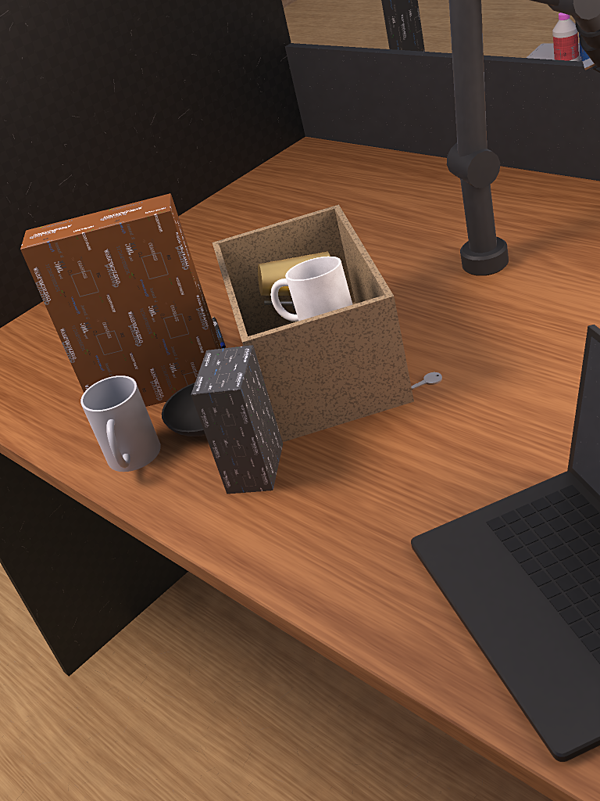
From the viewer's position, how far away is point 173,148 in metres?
1.919

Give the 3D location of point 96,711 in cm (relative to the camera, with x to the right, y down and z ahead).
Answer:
(-42.8, 65.3, 203.1)

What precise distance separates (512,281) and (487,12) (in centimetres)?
417.0

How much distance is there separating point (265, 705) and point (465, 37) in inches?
51.50

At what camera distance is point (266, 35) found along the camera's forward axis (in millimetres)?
2004

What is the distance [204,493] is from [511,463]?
0.394 m

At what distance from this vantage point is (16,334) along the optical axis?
1726mm

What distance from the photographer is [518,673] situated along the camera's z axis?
3.038 ft

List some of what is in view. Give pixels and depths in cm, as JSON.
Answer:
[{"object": "mug", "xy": [121, 423], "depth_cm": 128.7}]

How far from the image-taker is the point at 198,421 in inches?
54.52

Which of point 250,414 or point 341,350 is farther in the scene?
point 341,350

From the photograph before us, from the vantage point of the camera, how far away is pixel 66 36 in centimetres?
168.7

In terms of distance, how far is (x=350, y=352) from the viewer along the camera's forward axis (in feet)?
4.105

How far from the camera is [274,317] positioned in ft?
5.043

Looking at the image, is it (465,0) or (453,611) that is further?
(465,0)

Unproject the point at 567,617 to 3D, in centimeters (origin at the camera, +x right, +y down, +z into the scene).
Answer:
(26.7, 21.6, 96.4)

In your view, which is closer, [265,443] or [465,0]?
[265,443]

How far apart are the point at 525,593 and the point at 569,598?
0.145 ft
